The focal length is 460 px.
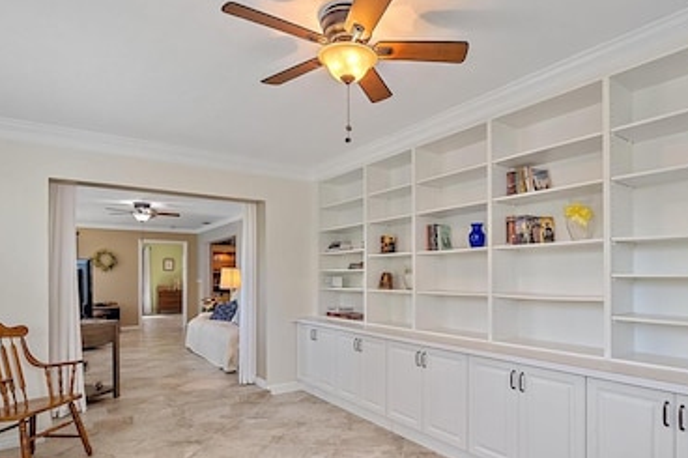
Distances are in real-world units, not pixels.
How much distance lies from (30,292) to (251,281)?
1.99 metres

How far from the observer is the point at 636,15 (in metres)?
2.07

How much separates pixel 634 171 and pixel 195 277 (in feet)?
33.6

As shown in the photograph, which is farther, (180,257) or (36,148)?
(180,257)

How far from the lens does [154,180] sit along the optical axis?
4397 millimetres

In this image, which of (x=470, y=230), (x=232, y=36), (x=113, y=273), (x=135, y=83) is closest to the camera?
(x=232, y=36)

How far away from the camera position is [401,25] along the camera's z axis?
7.24 ft

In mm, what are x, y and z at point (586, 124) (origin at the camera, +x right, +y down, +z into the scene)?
(1551, -654, 2807)

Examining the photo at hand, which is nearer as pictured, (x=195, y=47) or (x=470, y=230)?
(x=195, y=47)

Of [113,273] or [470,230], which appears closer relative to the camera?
[470,230]

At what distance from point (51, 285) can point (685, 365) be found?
4.83 metres

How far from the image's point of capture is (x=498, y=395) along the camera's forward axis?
2610 millimetres

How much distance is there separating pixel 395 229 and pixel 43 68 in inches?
114

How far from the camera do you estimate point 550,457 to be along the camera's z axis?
7.50ft

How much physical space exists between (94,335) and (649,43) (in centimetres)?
537

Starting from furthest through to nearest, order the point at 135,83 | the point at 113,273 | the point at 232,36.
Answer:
the point at 113,273
the point at 135,83
the point at 232,36

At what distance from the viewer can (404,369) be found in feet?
11.2

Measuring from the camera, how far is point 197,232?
447 inches

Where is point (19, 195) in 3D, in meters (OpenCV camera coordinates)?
(-2.47, -0.23, 3.82)

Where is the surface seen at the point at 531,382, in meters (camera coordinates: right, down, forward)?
(1.07, 0.87, 2.42)

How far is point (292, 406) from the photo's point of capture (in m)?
4.32

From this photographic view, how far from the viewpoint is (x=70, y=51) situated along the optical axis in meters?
2.63

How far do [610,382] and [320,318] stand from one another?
311 cm
